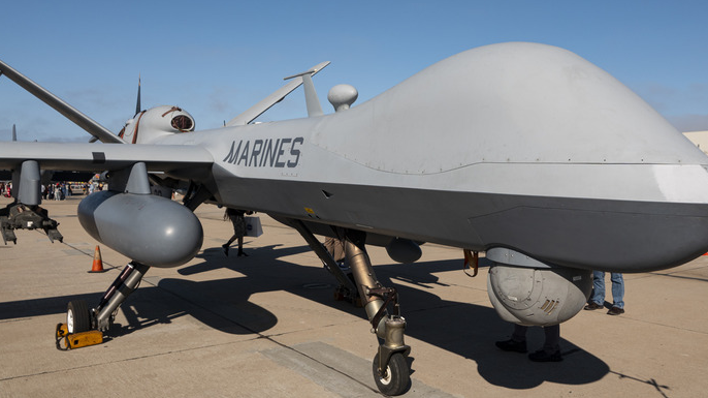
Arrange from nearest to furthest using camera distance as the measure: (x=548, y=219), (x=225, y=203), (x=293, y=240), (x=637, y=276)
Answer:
(x=548, y=219)
(x=225, y=203)
(x=637, y=276)
(x=293, y=240)

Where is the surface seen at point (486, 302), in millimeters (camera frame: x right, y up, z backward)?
(2460, -1914, -9609)

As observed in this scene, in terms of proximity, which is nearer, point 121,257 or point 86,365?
point 86,365

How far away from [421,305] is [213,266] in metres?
6.80

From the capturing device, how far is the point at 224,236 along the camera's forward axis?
21.3 metres

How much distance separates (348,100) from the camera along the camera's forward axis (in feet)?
21.0

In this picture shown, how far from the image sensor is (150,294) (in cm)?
1052

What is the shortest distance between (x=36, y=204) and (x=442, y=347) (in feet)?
17.9

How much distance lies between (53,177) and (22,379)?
658 centimetres

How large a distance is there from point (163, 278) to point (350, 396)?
805 cm

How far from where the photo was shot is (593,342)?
7.12 metres

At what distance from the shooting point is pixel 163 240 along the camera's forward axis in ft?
18.7

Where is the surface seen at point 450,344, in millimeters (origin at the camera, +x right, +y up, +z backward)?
(1312, -1977, -7055)

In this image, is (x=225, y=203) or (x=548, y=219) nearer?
(x=548, y=219)

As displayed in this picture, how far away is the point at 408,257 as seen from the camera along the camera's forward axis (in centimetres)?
719

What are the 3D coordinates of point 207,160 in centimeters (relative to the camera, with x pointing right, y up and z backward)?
(-207, 54, -744)

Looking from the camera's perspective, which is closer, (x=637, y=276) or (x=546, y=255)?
(x=546, y=255)

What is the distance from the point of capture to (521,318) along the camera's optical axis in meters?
4.31

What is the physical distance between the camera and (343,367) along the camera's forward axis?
6.19m

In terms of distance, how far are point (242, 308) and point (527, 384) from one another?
5246 mm

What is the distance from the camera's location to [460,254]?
53.3ft

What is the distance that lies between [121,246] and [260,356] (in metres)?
2.15

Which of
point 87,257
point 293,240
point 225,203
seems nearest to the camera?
point 225,203
